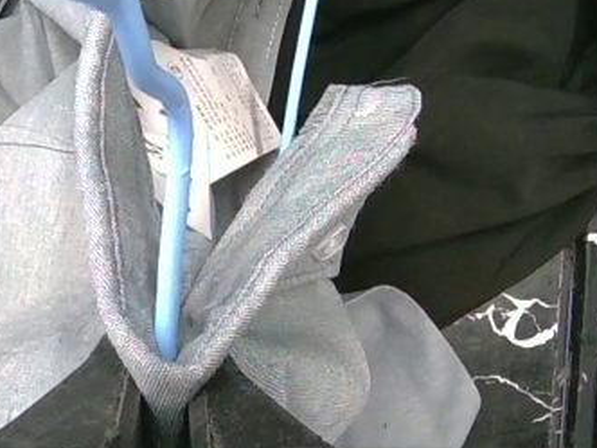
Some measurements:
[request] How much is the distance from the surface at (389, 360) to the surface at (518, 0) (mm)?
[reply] 188 mm
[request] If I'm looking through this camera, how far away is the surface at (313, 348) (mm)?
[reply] 186 mm
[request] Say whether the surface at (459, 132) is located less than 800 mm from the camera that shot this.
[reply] yes
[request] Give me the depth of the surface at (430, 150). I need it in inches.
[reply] 13.8 in
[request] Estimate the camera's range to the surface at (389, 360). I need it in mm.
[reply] 373 mm
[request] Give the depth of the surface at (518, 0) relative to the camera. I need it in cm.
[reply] 36.4 cm
